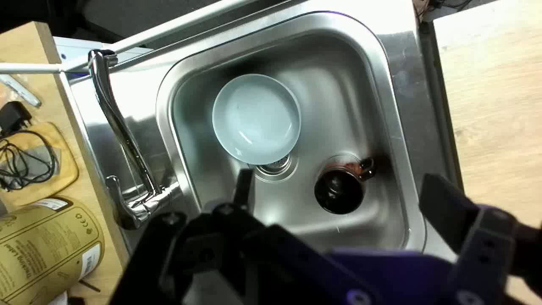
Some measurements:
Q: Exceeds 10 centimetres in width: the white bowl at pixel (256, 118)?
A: yes
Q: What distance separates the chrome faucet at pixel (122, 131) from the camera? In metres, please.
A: approximately 0.465 metres
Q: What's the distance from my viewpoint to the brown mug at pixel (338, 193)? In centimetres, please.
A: approximately 57.6 centimetres
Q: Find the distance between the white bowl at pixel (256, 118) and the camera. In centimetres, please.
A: approximately 65.8 centimetres
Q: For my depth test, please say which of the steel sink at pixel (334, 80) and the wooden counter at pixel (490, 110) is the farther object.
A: the steel sink
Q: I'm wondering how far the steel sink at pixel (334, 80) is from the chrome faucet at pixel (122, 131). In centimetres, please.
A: approximately 38.9 centimetres
